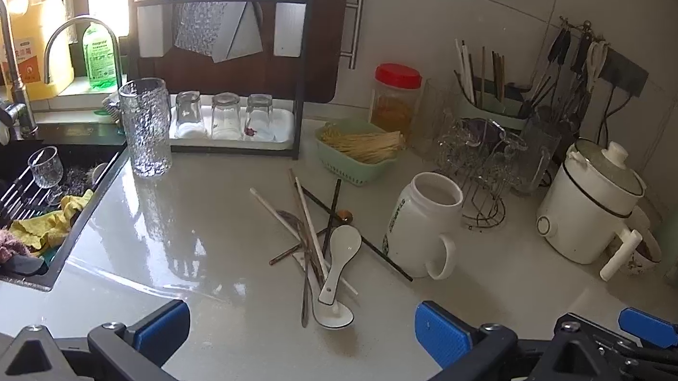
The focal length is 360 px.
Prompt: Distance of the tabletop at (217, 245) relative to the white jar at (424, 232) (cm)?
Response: Approximately 28 cm

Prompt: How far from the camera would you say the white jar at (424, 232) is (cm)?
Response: Approximately 43 cm

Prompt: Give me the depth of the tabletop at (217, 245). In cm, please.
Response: Approximately 50 cm

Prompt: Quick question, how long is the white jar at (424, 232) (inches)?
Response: Approximately 6 in

